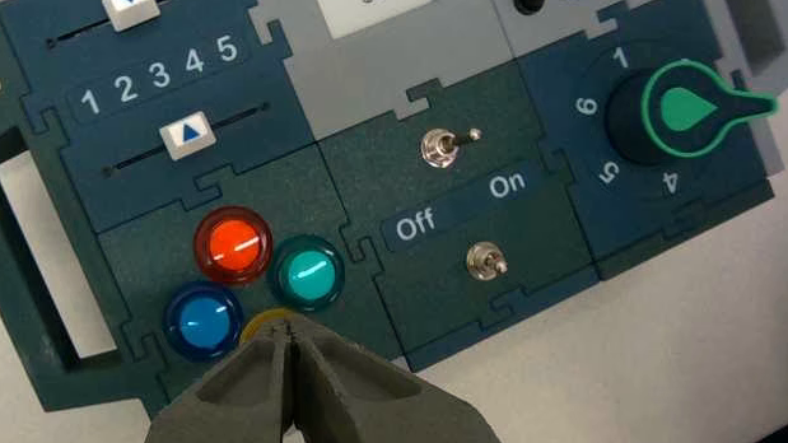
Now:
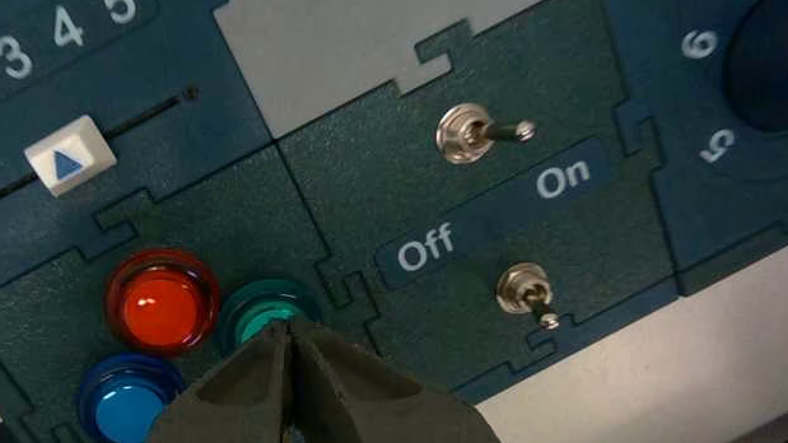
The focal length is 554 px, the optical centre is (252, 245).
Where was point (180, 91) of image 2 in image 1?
[258, 104]
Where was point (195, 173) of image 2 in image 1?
[263, 158]
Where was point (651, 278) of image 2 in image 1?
[576, 263]
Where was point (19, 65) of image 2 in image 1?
[162, 79]
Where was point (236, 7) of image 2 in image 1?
[296, 59]
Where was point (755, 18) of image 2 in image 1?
[618, 92]
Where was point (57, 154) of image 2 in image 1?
[185, 126]
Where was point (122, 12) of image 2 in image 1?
[228, 54]
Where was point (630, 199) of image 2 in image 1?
[555, 203]
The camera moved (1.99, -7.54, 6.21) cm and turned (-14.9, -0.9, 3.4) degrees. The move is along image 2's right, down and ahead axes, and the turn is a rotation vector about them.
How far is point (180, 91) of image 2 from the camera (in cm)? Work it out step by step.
In image 1: (258, 104)
Lens distortion: small
Corrected for the turn = (258, 104) rotated by (14.9, 0.9, -3.4) degrees = (254, -65)
Parallax in y = -65 - 91 = -156 px
Pixels from centre = -65 - 245 = -310 px
Depth = (focal length · move down - pixels from centre · move ahead) / parallax = (554 · (-7.54) - (-310) · 6.21) / (-156) = (-4177.16 - (-1925.1)) / (-156) = -2252.06 / (-156) = 14.4 cm
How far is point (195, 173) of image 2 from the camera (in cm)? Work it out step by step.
In image 1: (263, 158)
Lens distortion: small
Corrected for the turn = (263, 158) rotated by (14.9, 0.9, -3.4) degrees = (263, 0)
Parallax in y = 0 - 173 = -173 px
Pixels from centre = 0 - 245 = -245 px
Depth = (focal length · move down - pixels from centre · move ahead) / parallax = (554 · (-7.54) - (-245) · 6.21) / (-173) = (-4177.16 - (-1521.45)) / (-173) = -2655.71 / (-173) = 15.4 cm
